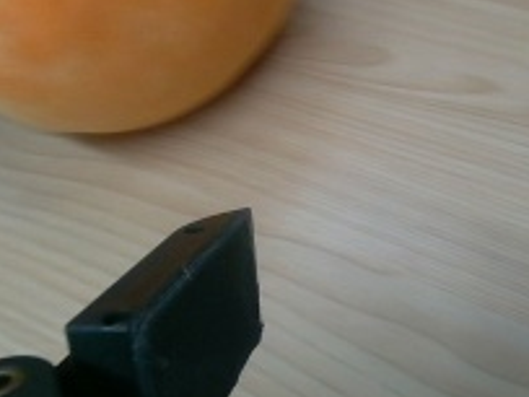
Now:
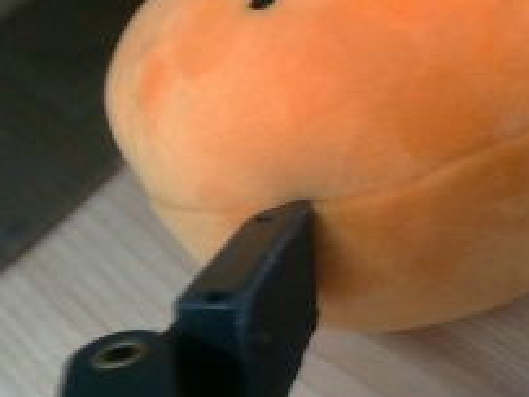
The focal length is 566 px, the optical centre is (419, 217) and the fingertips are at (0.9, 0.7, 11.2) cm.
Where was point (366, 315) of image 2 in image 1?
[65, 62]
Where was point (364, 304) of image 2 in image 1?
[53, 68]
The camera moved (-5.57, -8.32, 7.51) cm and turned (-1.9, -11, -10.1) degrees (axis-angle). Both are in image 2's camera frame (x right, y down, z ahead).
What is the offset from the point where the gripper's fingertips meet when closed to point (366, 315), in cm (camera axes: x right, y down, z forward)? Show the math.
Match in image 1: (65, 62)
Lens distortion: small
Corrected for the turn = (65, 62) rotated by (1.9, 11, 10.1) degrees = (229, 10)
Parallax in y = 10 - 315 = -305 px
Pixels from centre = 10 - 217 = -207 px
Depth = (focal length × move down - pixels from centre × move ahead) / parallax = (566 × (-8.32) - (-207) × 7.51) / (-305) = (-4709.12 - (-1554.57)) / (-305) = -3154.55 / (-305) = 10.3 cm
Right of the camera = (x - centre x) × depth / focal length = (366 - 419) × 10.3 / 566 = -1.0 cm
Down from the camera = (y - centre y) × depth / focal length = (315 - 217) × 10.3 / 566 = 1.8 cm
From the fingertips = (right, down, depth) - fingertips = (-1.0, 1.8, 10.3) - (0.9, 0.7, 11.2) = (-1.9, 1.1, -0.9) cm
Is that point where the fingertips would close? yes
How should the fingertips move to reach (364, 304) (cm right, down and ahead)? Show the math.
Match in image 1: (53, 68)
Lens distortion: small
Corrected for the turn = (53, 68) rotated by (1.9, 11, 10.1) degrees = (218, 14)
Parallax in y = 14 - 304 = -290 px
Pixels from centre = 14 - 217 = -203 px
Depth = (focal length × move down - pixels from centre × move ahead) / parallax = (566 × (-8.32) - (-203) × 7.51) / (-290) = (-4709.12 - (-1524.53)) / (-290) = -3184.59 / (-290) = 11.0 cm
Right of the camera = (x - centre x) × depth / focal length = (364 - 419) × 11.0 / 566 = -1.1 cm
Down from the camera = (y - centre y) × depth / focal length = (304 - 217) × 11.0 / 566 = 1.7 cm
From the fingertips = (right, down, depth) - fingertips = (-1.1, 1.7, 11.0) - (0.9, 0.7, 11.2) = (-2.0, 1.0, -0.2) cm
Is that point where the fingertips would close? yes
